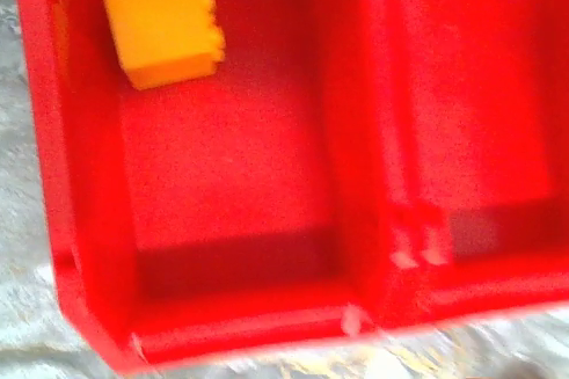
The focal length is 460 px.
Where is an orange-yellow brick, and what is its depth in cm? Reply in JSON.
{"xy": [169, 41], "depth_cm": 18.7}
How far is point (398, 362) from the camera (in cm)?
24.2
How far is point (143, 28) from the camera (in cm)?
18.5
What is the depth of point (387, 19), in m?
0.151
